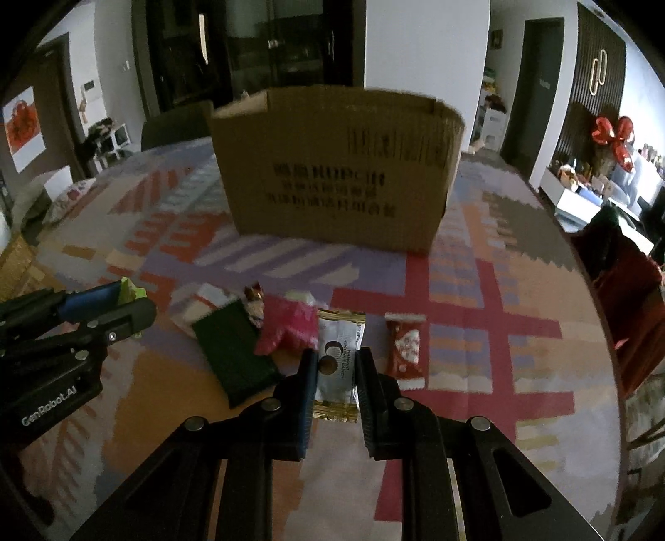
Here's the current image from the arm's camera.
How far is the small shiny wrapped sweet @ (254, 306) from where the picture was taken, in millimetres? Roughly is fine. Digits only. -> 213
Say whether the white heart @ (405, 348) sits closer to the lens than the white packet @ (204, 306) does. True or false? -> True.
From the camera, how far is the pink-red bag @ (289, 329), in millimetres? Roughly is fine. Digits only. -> 183
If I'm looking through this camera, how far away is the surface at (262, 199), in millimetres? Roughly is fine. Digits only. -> 252
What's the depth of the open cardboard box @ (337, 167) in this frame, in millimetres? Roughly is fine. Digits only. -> 208
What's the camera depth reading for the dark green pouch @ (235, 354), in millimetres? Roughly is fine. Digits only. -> 190
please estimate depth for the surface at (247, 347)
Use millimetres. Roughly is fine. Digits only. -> 195
